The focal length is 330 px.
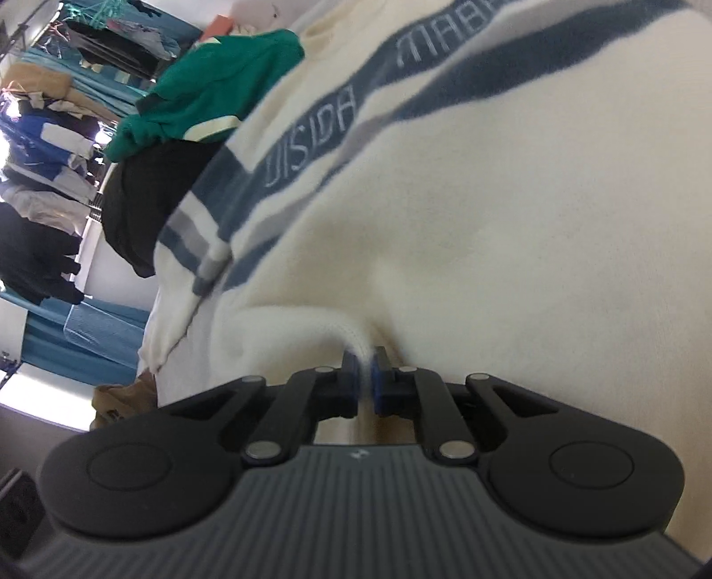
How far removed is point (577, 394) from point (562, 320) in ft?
0.090

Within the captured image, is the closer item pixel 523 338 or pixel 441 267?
pixel 523 338

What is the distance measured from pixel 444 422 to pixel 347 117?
0.909ft

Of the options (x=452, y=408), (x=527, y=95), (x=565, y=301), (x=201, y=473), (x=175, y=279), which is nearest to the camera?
(x=201, y=473)

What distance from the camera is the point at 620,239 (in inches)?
3.66

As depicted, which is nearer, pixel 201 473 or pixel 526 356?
pixel 201 473

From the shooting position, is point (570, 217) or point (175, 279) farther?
point (175, 279)

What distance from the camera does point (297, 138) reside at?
329mm

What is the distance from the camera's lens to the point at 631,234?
90 mm

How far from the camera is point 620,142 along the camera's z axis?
9.6cm

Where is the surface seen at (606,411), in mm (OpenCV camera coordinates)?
(81, 44, 82)

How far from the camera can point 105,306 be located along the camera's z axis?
5.122 feet

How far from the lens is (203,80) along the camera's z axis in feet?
1.467

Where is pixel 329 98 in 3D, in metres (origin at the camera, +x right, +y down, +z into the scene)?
(-0.037, -0.191, 0.312)

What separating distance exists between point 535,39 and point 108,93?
1.805 m

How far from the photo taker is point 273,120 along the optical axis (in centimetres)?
42.8

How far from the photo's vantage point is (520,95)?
5.27 inches

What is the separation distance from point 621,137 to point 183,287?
1.857 feet

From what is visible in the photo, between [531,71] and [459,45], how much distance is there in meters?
0.086

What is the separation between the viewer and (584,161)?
0.108 metres

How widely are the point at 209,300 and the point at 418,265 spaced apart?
1.210 ft

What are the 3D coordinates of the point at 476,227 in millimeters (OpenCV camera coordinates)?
(50, -23, 140)

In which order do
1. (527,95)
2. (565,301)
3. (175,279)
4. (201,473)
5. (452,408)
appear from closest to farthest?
1. (201,473)
2. (452,408)
3. (565,301)
4. (527,95)
5. (175,279)
